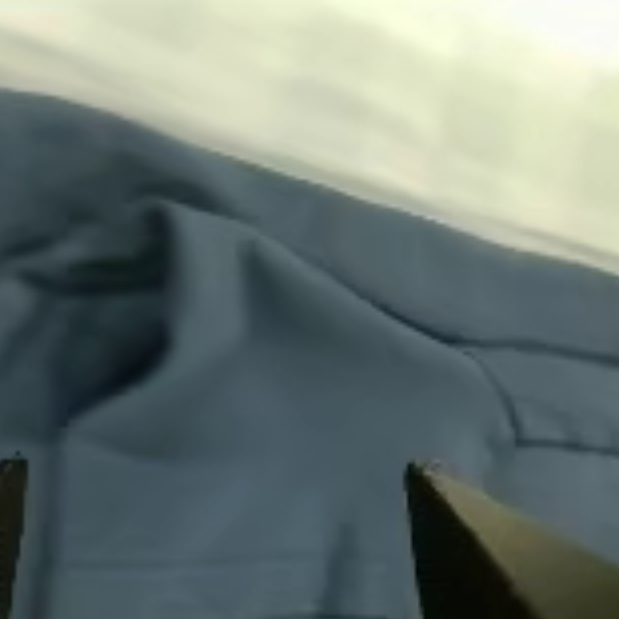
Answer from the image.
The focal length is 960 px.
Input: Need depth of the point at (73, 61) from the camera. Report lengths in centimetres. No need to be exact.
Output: 33 centimetres
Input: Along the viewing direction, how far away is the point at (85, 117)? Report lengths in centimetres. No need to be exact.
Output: 33 centimetres
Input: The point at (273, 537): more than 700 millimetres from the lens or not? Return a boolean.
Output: false
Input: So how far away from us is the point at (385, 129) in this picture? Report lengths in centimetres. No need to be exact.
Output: 39 centimetres
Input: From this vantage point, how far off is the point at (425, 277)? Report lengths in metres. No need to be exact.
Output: 0.40 metres
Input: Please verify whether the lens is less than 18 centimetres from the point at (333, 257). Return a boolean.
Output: false
